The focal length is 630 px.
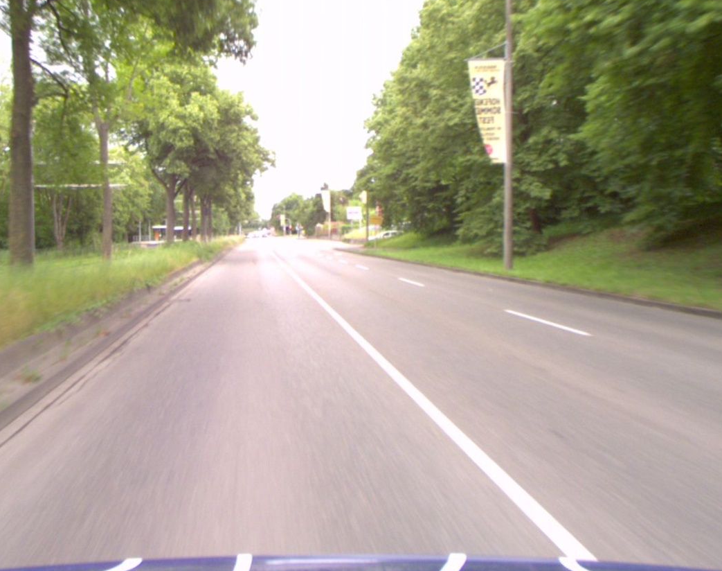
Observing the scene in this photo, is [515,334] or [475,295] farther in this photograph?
[475,295]

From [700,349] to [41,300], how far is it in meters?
9.37

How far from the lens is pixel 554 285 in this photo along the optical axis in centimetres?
1850

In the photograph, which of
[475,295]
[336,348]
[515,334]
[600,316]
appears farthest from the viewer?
[475,295]

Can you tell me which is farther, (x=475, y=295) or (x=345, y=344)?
(x=475, y=295)

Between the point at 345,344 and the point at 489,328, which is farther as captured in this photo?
the point at 489,328

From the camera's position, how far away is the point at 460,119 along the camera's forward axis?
27.5 m

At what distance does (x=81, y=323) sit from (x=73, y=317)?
204 mm

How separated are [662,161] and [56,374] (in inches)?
719

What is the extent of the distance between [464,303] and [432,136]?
15443 mm

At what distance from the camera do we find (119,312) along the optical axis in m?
11.3

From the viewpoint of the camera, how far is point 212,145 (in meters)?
32.6

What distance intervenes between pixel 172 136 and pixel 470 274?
51.6ft

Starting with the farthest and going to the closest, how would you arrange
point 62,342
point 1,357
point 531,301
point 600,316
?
point 531,301, point 600,316, point 62,342, point 1,357

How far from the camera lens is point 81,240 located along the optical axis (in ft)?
197

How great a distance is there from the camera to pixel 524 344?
9983mm

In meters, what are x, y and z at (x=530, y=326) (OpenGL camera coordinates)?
(2.84, -0.68, -11.98)

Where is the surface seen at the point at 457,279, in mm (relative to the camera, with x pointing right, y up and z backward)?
(3182, 251, -23614)

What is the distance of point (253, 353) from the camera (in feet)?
28.8

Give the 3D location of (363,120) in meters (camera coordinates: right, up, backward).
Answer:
(-0.23, 15.21, -58.29)

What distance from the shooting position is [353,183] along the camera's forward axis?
59617 mm

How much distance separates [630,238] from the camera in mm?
21608

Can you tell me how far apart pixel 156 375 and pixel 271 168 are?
27.6 m
